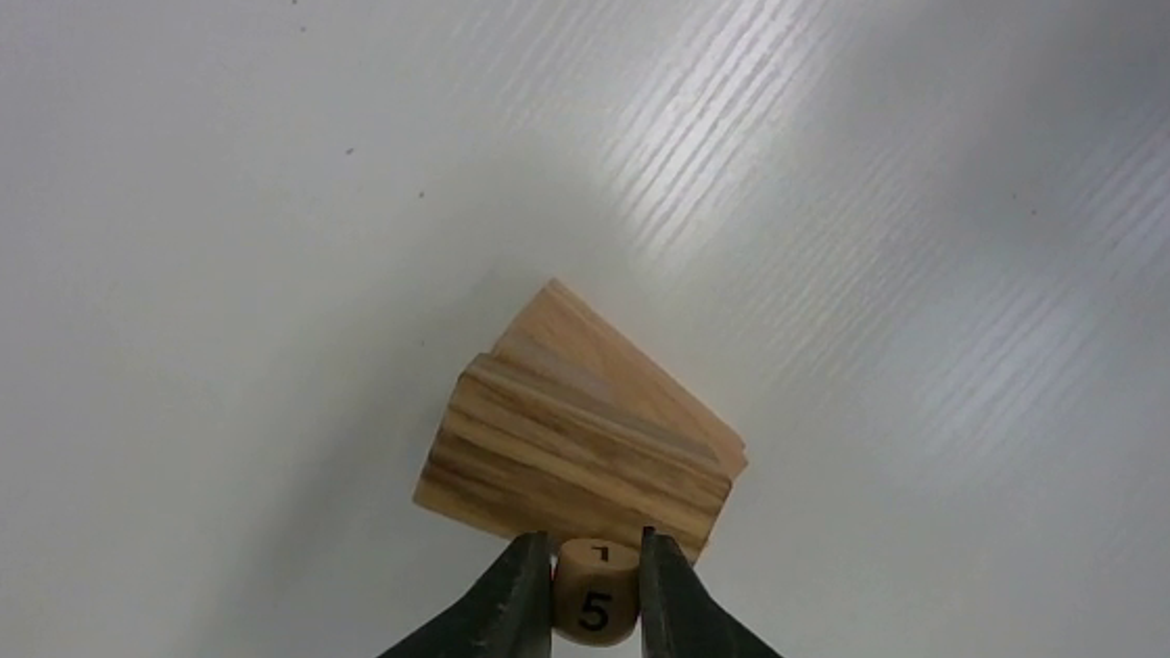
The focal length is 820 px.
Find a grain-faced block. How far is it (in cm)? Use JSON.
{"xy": [529, 456], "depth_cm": 16.4}
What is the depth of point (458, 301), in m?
0.239
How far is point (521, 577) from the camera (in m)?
0.114
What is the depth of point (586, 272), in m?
0.240
